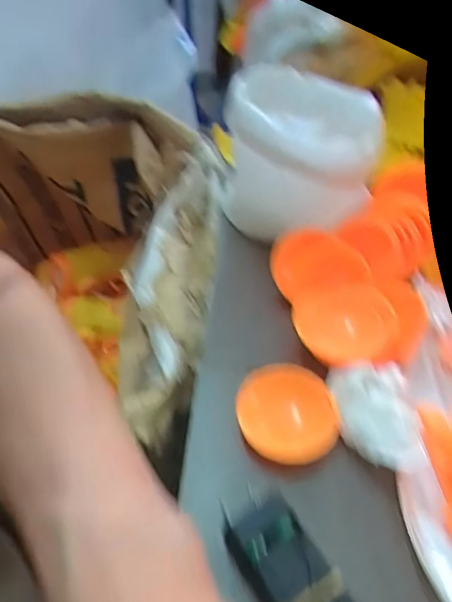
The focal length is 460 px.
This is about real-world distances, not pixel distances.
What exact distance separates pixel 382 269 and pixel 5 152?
42.0 cm

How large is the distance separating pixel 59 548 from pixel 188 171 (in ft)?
1.133

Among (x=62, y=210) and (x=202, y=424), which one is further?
(x=62, y=210)

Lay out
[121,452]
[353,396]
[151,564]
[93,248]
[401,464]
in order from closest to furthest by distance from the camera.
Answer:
[151,564], [121,452], [401,464], [353,396], [93,248]

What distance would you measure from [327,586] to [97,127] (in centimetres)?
46.5

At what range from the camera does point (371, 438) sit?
0.239 metres

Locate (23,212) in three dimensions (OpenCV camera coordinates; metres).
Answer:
(-0.271, -0.119, 0.610)

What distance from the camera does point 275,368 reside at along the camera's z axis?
27.3 centimetres

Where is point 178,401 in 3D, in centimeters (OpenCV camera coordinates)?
(-3.1, 6.5, 29.6)

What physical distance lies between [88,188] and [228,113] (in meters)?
0.274

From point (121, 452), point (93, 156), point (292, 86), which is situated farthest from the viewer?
point (93, 156)

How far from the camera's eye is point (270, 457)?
9.53 inches

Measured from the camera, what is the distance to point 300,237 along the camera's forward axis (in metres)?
0.314

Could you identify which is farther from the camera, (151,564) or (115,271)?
(115,271)

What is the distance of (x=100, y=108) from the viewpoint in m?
0.475

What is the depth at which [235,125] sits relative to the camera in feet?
1.169

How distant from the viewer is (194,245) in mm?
395

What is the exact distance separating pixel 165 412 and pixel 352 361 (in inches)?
4.78

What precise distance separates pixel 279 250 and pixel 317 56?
319 millimetres

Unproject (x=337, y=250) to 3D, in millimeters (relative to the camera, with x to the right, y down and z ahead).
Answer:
(74, -33, 304)

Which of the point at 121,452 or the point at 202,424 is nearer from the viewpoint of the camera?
the point at 121,452

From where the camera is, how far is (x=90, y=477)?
170 millimetres

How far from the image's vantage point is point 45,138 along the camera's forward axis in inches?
18.69
